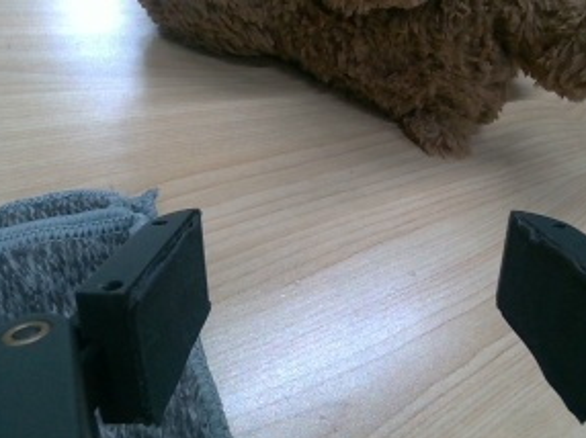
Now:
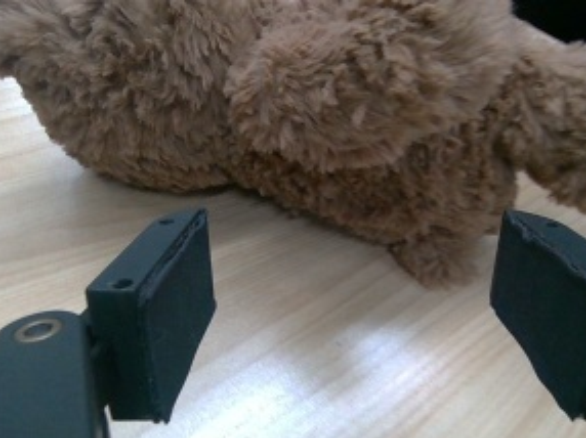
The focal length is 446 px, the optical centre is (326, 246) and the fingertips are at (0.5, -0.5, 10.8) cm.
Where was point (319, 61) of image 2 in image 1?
out of view
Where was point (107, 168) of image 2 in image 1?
[179, 18]
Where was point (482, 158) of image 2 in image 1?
[484, 28]
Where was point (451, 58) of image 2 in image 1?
out of view
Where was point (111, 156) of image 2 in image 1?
[185, 1]
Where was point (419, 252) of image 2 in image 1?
[424, 123]
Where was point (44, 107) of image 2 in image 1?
out of view
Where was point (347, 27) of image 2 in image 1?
out of view
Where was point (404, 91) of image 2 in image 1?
out of view
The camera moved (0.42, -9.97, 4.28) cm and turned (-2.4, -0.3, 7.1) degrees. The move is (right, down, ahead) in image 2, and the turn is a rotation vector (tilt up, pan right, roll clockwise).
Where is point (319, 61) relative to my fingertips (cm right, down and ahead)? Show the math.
Match in image 1: out of view, so can't triangulate
Depth ≈ 15.2 cm
Right of the camera = (x − centre x) × depth / focal length = (319 − 326) × 15.2 / 446 = -0.2 cm
Down from the camera = (y − centre y) × depth / focal length = (61 − 246) × 15.2 / 446 = -6.3 cm
Offset = (right, down, depth) − fingertips = (-0.2, -6.3, 15.2) − (0.5, -0.5, 10.8) = (-0.7, -5.8, 4.4) cm
Between the fingers? no
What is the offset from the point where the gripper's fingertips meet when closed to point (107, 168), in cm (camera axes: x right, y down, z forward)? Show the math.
Match in image 1: (179, 18)
Lens distortion: small
Without the rotation = (179, 18) rotated by (2.4, 0.3, -7.1) degrees = (150, 15)
Disparity in y = 15 − 168 = -153 px
Pixels from centre = 15 − 246 = -231 px
Depth = (focal length × move down − pixels from centre × move ahead) / disparity = (446 × (-9.97) − (-231) × 4.28) / (-153) = (-4446.62 − (-988.68)) / (-153) = -3457.94 / (-153) = 22.6 cm
Right of the camera = (x − centre x) × depth / focal length = (107 − 326) × 22.6 / 446 = -11.1 cm
Down from the camera = (y − centre y) × depth / focal length = (168 − 246) × 22.6 / 446 = -4.0 cm
Offset = (right, down, depth) − fingertips = (-11.1, -4.0, 22.6) − (0.5, -0.5, 10.8) = (-11.6, -3.5, 11.8) cm
Between the fingers? no
